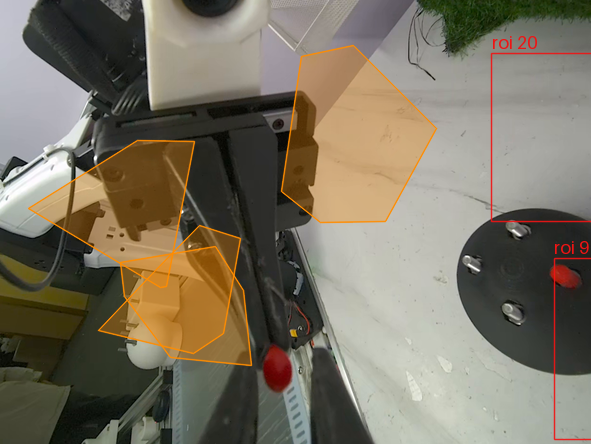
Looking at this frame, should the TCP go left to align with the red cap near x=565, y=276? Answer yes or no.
no
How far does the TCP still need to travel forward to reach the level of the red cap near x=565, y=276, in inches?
3.9 inches in the pointing direction.
